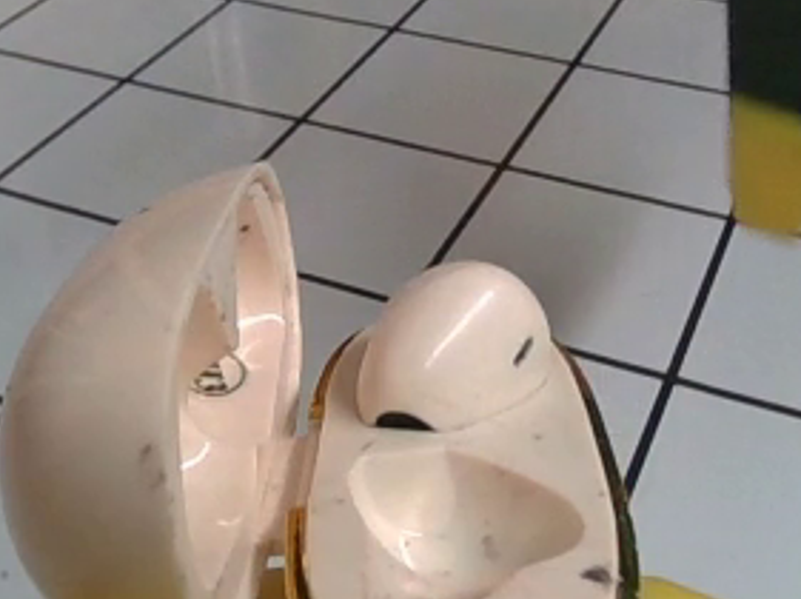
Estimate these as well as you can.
width (the cream-white earbud seen at <463, 343>) ... 15 mm
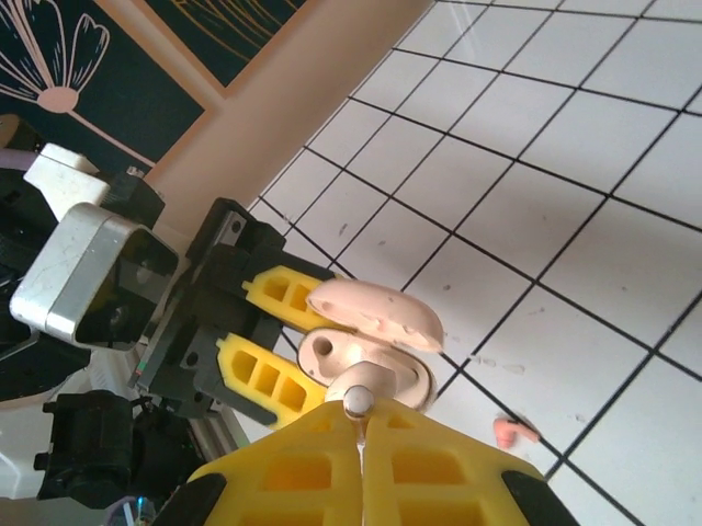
width (the case lid seen at <378, 311>) ... 20 mm
